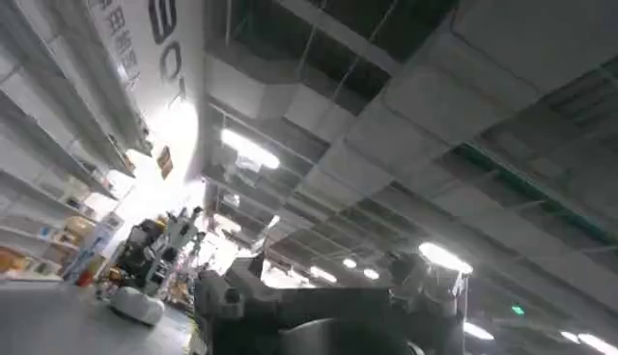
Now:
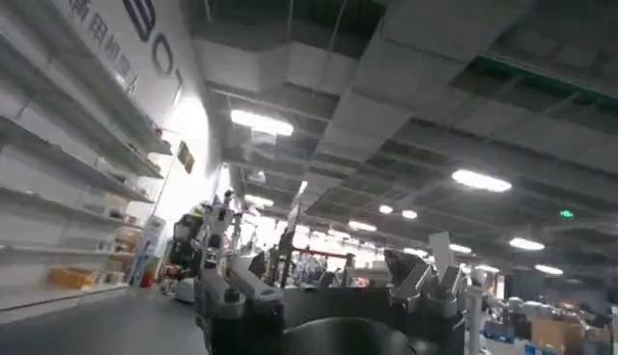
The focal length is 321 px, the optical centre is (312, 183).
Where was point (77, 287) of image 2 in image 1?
[2, 270]
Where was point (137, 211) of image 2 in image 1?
[97, 204]
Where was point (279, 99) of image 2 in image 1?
[273, 132]
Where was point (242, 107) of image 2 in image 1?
[235, 129]
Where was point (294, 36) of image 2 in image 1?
[302, 78]
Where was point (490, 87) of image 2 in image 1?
[469, 173]
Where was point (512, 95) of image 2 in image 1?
[488, 185]
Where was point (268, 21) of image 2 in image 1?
[282, 59]
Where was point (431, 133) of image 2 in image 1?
[408, 201]
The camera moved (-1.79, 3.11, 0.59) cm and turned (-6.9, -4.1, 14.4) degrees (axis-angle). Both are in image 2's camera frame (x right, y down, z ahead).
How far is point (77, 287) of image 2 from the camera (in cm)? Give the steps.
In image 1: (2, 270)
Lens distortion: small
With the camera's turn undone = (2, 270) rotated by (6.9, 4.1, -14.4) degrees = (76, 290)
Disparity in y = 290 - 287 = 3 px, too small to triangulate
Depth ≈ 303.2 cm
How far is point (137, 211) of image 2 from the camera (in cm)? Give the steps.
In image 1: (97, 204)
Lens distortion: small
With the camera's turn undone = (97, 204) rotated by (6.9, 4.1, -14.4) degrees = (137, 213)
Disparity in y = 213 - 211 = 2 px, too small to triangulate
Depth ≈ 434.1 cm
